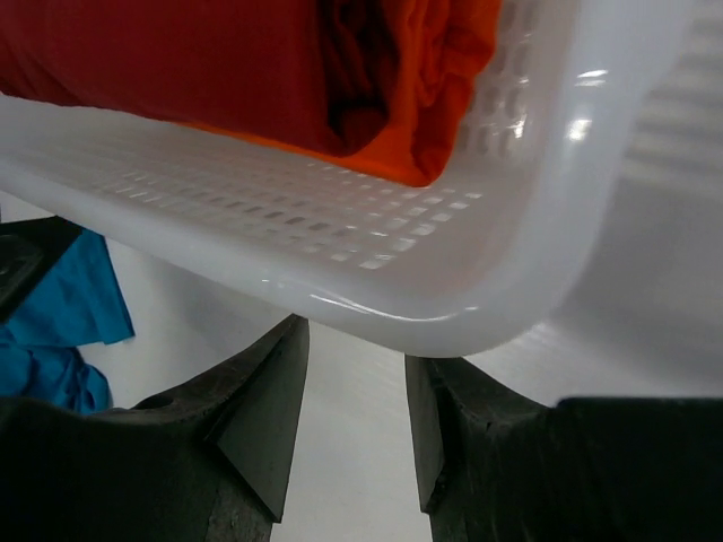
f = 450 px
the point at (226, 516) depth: 73 millimeters.
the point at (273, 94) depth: 120 millimeters.
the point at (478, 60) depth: 167 millimeters.
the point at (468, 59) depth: 166 millimeters.
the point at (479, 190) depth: 167 millimeters.
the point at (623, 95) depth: 79 millimeters.
